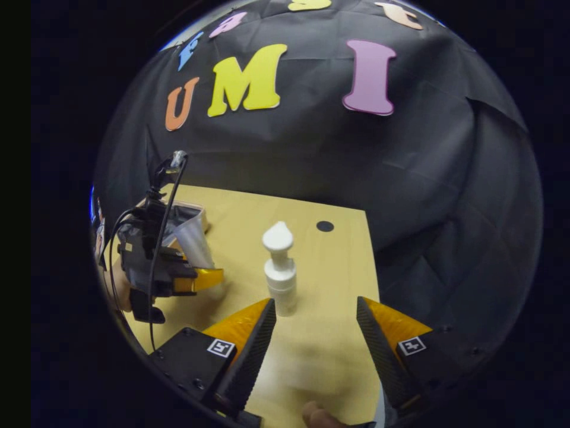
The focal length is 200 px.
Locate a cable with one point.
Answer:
(162, 225)

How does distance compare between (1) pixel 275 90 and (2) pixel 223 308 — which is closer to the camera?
(2) pixel 223 308

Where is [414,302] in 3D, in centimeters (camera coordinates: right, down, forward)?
(61.7, 47.5, 69.6)

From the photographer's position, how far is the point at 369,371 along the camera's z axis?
0.672ft

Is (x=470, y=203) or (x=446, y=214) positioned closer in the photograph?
(x=470, y=203)

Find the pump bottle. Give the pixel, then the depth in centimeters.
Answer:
[279, 267], 25.5 centimeters

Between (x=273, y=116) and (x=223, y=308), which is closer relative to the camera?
(x=223, y=308)

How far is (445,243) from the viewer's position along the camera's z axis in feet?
1.887

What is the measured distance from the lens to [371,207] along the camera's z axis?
2.207 feet

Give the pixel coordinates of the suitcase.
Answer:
[197, 211]

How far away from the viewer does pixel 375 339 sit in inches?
3.10

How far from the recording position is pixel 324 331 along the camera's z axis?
11.48 inches

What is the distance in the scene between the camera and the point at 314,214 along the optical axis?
0.637 metres

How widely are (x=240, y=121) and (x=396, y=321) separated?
0.769m

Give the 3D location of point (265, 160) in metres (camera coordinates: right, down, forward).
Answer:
(-0.077, -0.226, 0.704)

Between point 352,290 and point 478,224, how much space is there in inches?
20.24

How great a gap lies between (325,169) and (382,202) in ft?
0.809

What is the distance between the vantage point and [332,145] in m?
0.595

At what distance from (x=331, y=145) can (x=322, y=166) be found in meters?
0.092

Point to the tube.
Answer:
(195, 244)

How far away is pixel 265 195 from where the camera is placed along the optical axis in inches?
30.98
